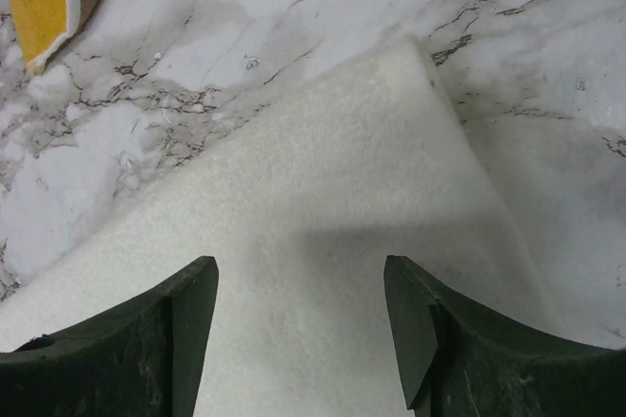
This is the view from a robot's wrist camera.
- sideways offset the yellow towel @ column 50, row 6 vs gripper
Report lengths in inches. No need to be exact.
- left by 6 in
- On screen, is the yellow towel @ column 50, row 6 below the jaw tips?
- no
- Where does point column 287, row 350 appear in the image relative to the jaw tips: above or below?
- below
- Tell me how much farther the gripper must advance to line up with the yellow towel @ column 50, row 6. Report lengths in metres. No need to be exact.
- approximately 0.15 m
